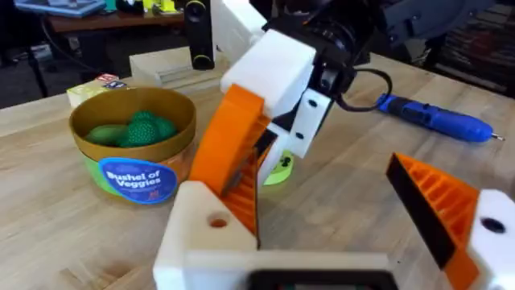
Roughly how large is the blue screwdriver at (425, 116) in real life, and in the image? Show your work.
Physical size ≈ 24.4 cm
Opposite edges: (382, 104), (503, 138)
Size in the image = √((503 - 382)² + (138 - 104)²) = 126 px
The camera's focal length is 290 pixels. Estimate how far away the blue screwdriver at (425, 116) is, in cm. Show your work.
Distance from the camera = focal length · physical size / size in the image = 290 · 24.4 / 126 = 56.2 cm
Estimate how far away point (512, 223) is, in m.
0.11
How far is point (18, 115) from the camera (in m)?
0.48
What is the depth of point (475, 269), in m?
0.10
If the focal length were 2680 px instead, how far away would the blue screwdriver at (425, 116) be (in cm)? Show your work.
Distance from the camera = focal length · physical size / size in the image = 2680 · 24.4 / 126 = 519.0 cm
